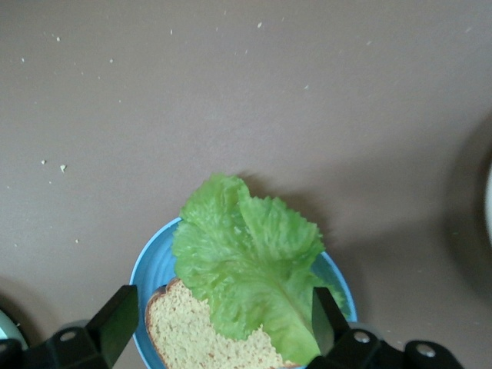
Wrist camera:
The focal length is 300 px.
Measured from the camera, what are the coordinates of the green lettuce leaf along x right, y down, z forward? Please use metres.
-0.002, 0.047, 0.216
